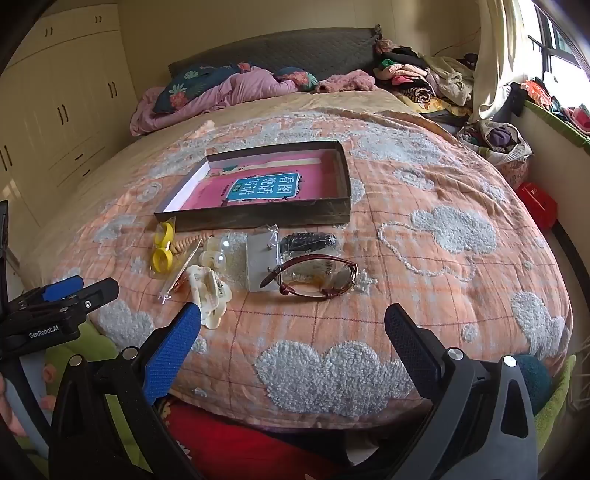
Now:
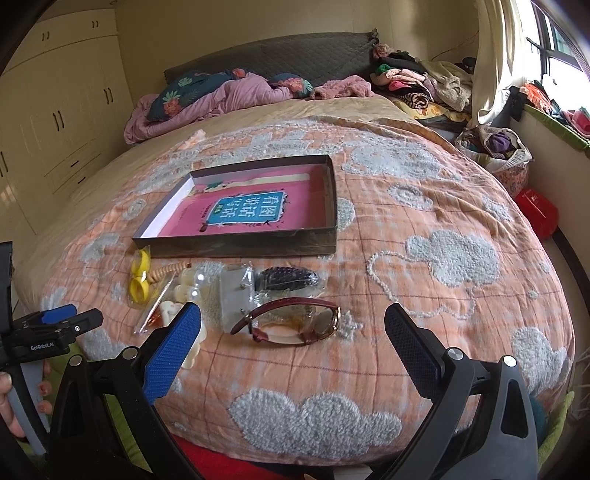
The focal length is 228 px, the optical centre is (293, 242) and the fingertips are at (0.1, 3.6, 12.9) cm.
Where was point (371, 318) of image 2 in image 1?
[384, 274]
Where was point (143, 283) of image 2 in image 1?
[167, 253]
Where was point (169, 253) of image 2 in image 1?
[191, 226]
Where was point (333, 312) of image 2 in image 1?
[351, 270]
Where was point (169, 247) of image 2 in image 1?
[190, 221]
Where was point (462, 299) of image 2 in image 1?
[463, 264]
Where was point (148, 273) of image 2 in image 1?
[171, 244]
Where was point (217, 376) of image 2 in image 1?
[243, 332]
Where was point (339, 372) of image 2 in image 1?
[359, 322]
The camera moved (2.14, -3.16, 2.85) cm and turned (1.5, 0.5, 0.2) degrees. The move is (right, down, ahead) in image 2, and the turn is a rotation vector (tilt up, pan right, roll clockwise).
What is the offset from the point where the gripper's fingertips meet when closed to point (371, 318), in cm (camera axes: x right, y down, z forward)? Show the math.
Match in image 1: (384, 274)
Lens distortion: too large to triangulate
Estimated depth ≈ 20.1 cm
Right of the camera ≈ 7.5 cm
Down from the camera ≈ 7.3 cm
From the fingertips = (right, down, depth) − fingertips = (7.5, 7.3, 20.1) − (0.1, 3.6, 12.9) = (7.4, 3.7, 7.2) cm
If I closed now, would that point be between the fingertips? no
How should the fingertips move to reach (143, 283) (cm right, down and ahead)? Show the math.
Match in image 1: (167, 253)
Lens distortion: too large to triangulate
Estimated depth ≈ 24.6 cm
Right of the camera ≈ -19.5 cm
Down from the camera ≈ 5.4 cm
From the fingertips = (right, down, depth) − fingertips = (-19.5, 5.4, 24.6) − (0.1, 3.6, 12.9) = (-19.6, 1.8, 11.7) cm
If I closed now, would that point be between the fingertips? no
